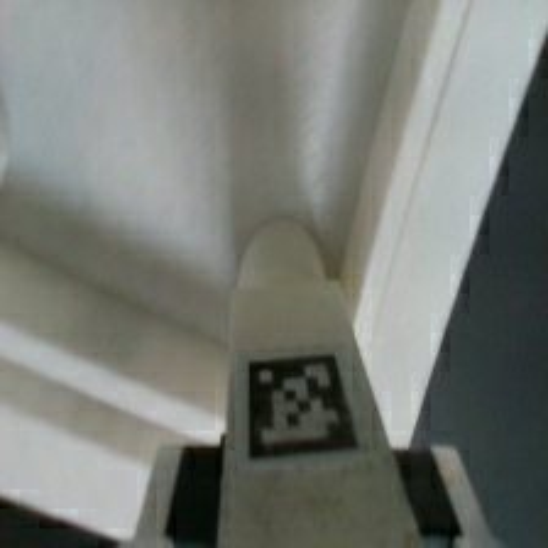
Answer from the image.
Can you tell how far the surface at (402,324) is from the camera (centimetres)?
11.9 cm

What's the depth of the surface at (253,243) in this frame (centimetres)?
13.3 cm

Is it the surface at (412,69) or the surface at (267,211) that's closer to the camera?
The surface at (412,69)

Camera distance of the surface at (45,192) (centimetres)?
13.0 cm

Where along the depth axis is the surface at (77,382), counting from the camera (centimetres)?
12.3 cm

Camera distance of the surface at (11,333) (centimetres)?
11.9 cm

